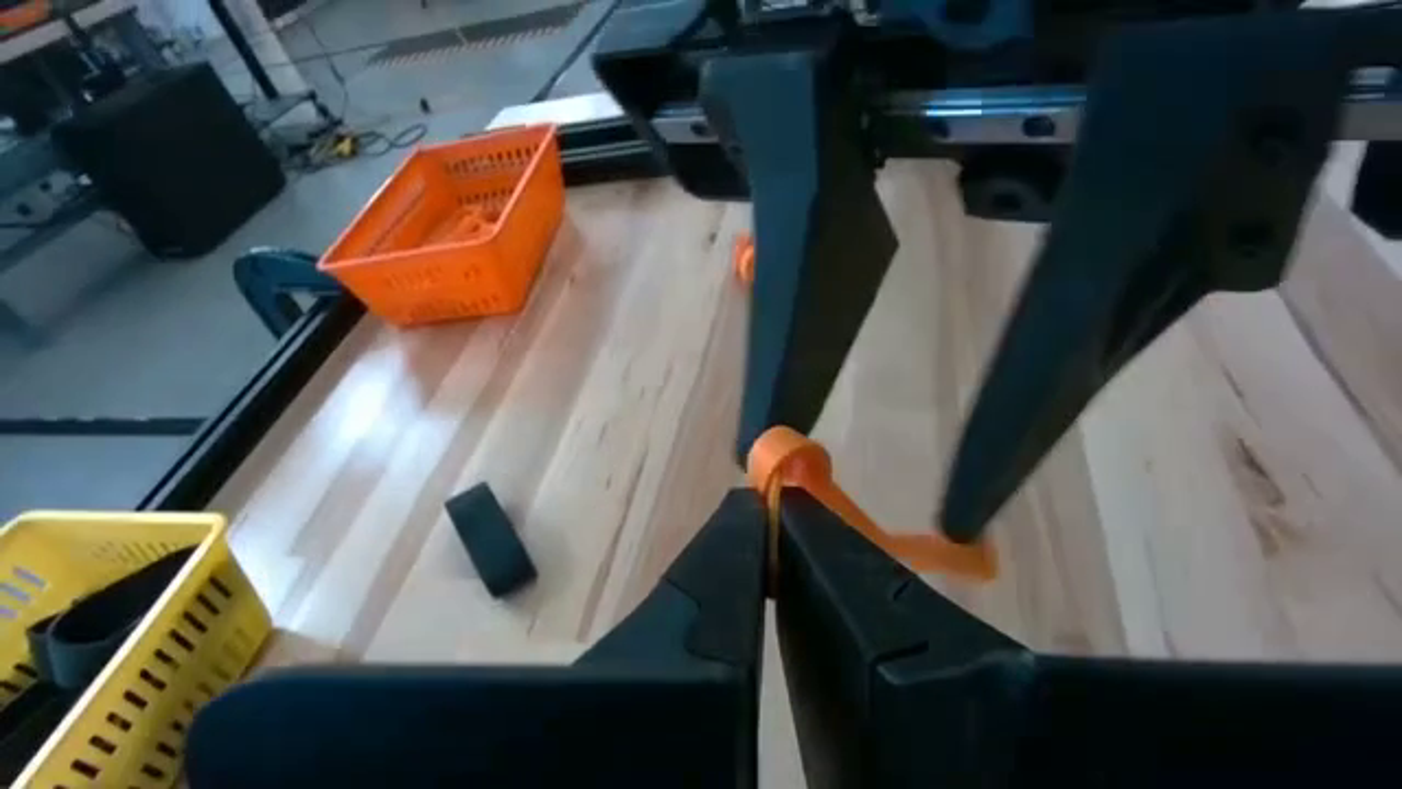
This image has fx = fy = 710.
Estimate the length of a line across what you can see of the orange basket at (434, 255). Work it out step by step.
Real span: about 14.0 cm
Edge pixels: (333, 245), (561, 213)
Span in pixels = sqrt((561 - 333)^2 + (245 - 213)^2) = 230 px
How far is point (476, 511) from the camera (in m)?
0.286
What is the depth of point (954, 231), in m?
0.383
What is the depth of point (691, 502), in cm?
28.9
